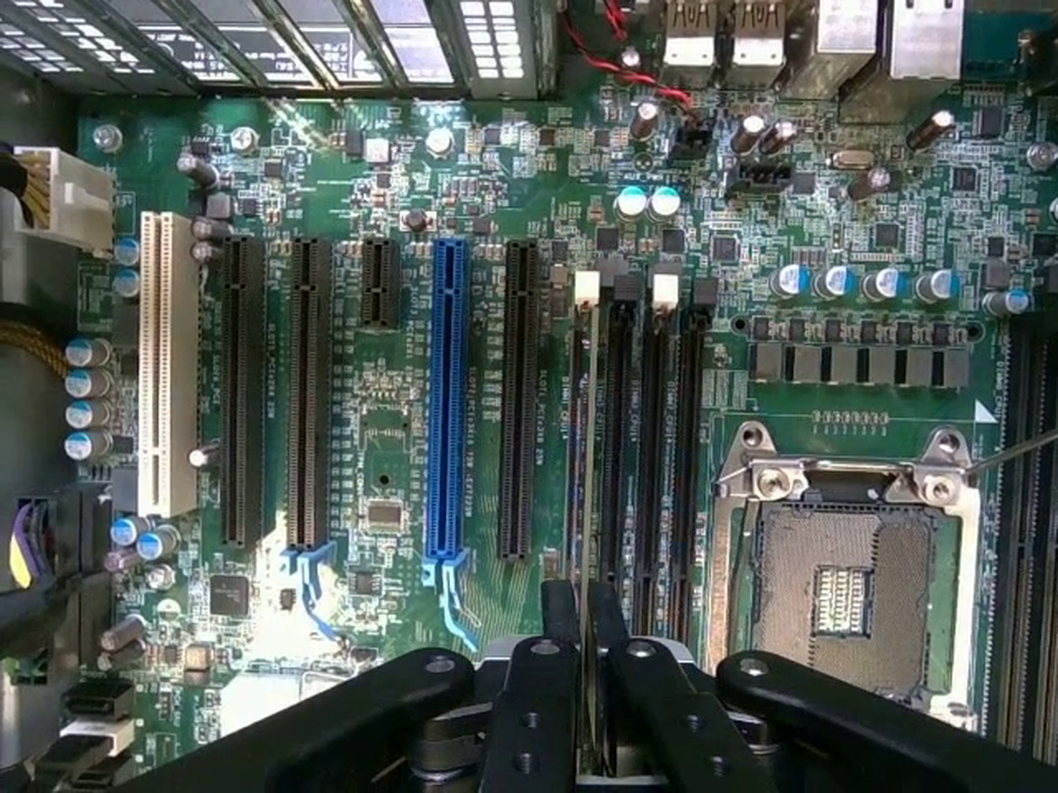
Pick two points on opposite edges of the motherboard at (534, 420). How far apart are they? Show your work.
Real size ≈ 26.3 cm
Opposite edges: (113, 433), (1006, 407)
Size in the image = sqrt((1006 - 113)^2 + (433 - 407)^2) = 893 px
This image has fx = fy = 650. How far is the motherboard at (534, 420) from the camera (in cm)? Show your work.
Depth = focal length * real size / size in the image = 650 * 26.3 / 893 = 19.1 cm
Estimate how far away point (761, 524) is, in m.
0.187
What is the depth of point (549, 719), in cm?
8.5
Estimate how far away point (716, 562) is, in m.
0.189
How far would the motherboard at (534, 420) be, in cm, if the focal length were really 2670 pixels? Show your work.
Depth = focal length * real size / size in the image = 2670 * 26.3 / 893 = 78.6 cm
